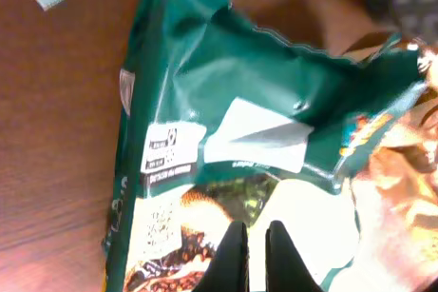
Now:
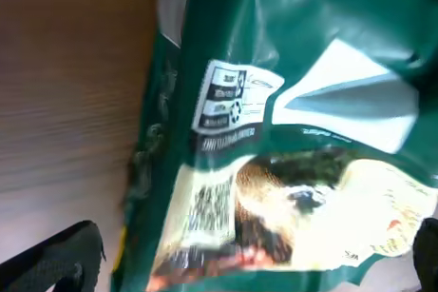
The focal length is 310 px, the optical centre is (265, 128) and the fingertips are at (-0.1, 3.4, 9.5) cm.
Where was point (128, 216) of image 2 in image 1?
[108, 251]
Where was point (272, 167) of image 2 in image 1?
[209, 192]
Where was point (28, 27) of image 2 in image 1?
[20, 117]
